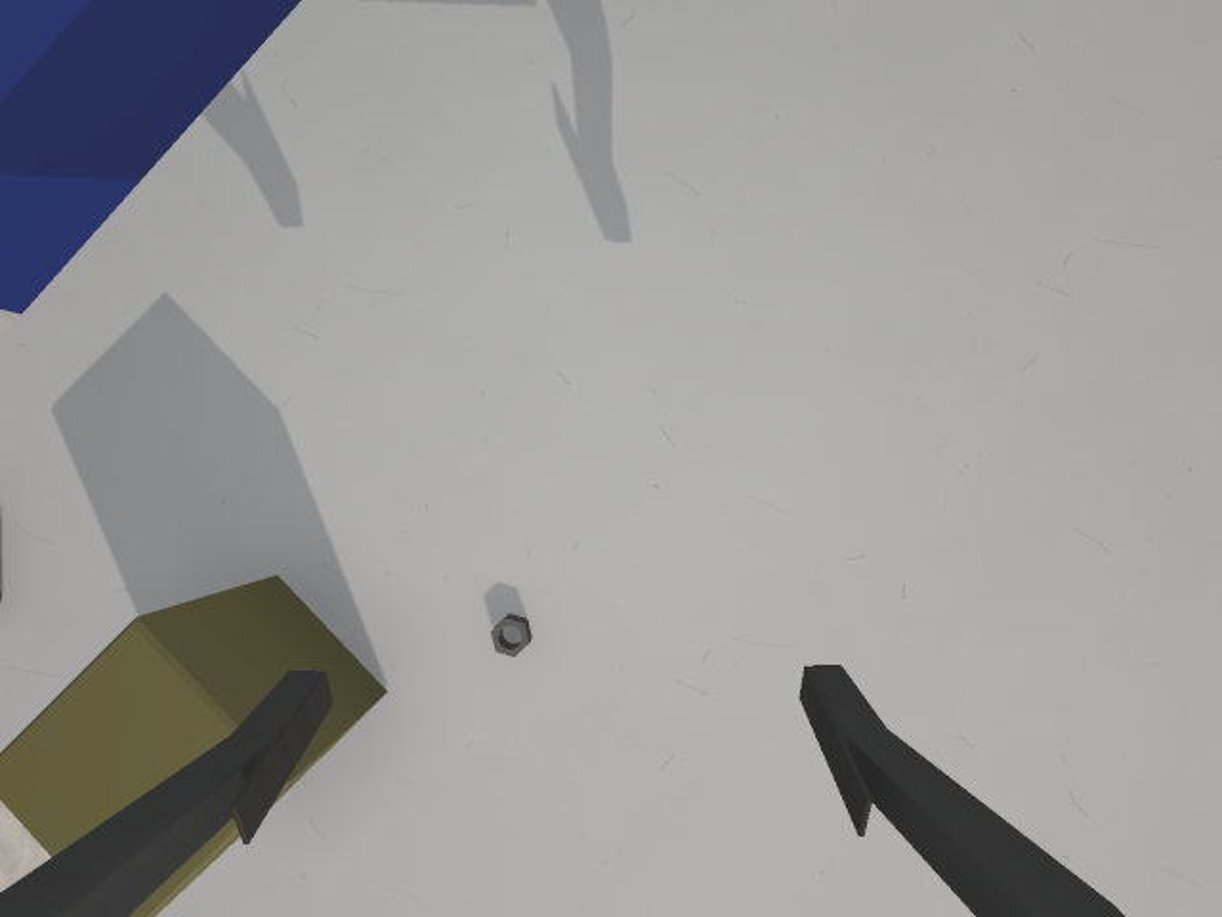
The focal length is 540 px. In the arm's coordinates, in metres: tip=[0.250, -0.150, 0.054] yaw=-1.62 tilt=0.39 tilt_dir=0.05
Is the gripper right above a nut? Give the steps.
Nut: at (505, 642)
Spot straight below the gripper: (591, 599)
Offset right in the image ~ -0.032 m
Offset up in the image ~ -0.016 m
Image right, in the arm's axes = (cos(yaw), sin(yaw)) = (cos(-1.62), sin(-1.62)) = (-0.049, -0.999)
Image up, in the arm's axes = (-sin(yaw), cos(yaw)) = (0.999, -0.049)
Move = offset right * image right + offset up * image up = -0.032 * (-0.049, -0.999) + (-0.016) * (0.999, -0.049) = (-0.014, 0.033) m
New position = tip + move = (0.250, -0.150) + (-0.014, 0.033) = (0.236, -0.117) m
Distance to move = sqrt((-0.014)**2 + 0.033**2) = 0.036 m
Lined up (within 0.02 m)? 0.036 >= 0.02, so no
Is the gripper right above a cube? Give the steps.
Cube: at (172, 713)
Spot straight below the gripper: (591, 599)
Offset right in the image ~ -0.108 m
Offset up in the image ~ -0.016 m
Image right, in the arm's axes = (cos(yaw), sin(yaw)) = (cos(-1.62), sin(-1.62)) = (-0.049, -0.999)
Image up, in the arm's axes = (-sin(yaw), cos(yaw)) = (0.999, -0.049)
Move = offset right * image right + offset up * image up = -0.108 * (-0.049, -0.999) + (-0.016) * (0.999, -0.049) = (-0.011, 0.109) m
New position = tip + move = (0.250, -0.150) + (-0.011, 0.109) = (0.239, -0.041) m
Distance to move = sqrt((-0.011)**2 + 0.109**2) = 0.110 m
Lined up (within 0.02 m)? 0.110 >= 0.02, so no
